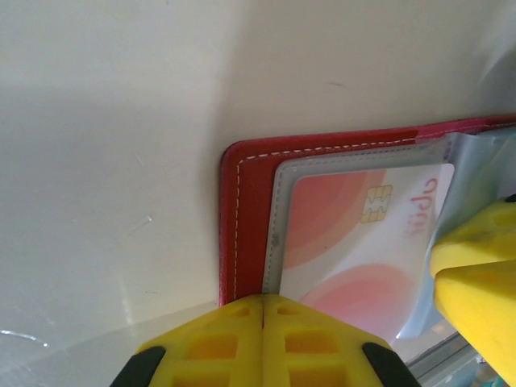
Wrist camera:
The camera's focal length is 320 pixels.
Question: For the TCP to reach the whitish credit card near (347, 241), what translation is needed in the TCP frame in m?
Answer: right by 0.025, then up by 0.018, then forward by 0.011

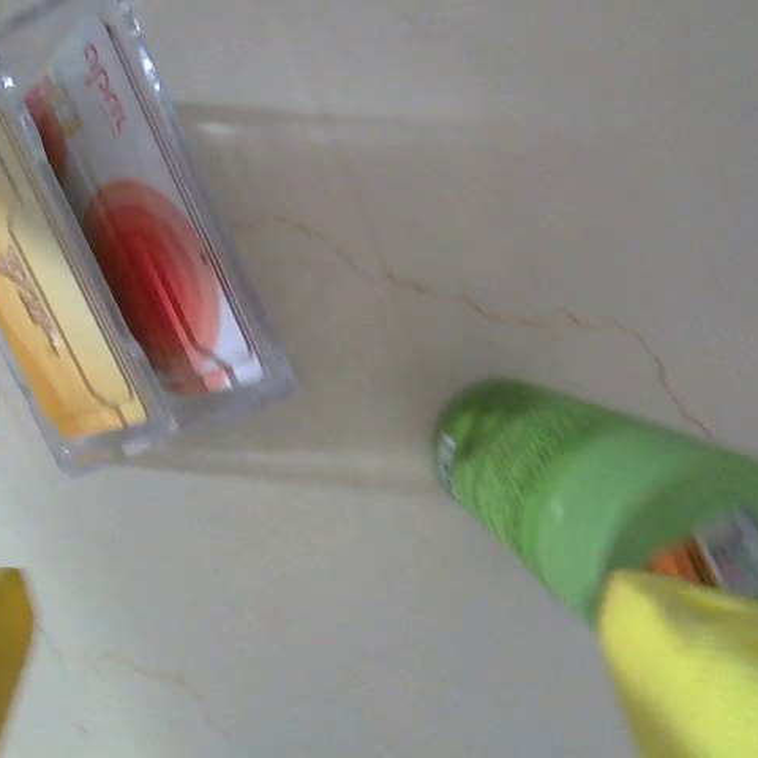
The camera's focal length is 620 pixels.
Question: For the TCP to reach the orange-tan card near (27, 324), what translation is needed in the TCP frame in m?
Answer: left by 0.083, then up by 0.006, then forward by 0.097

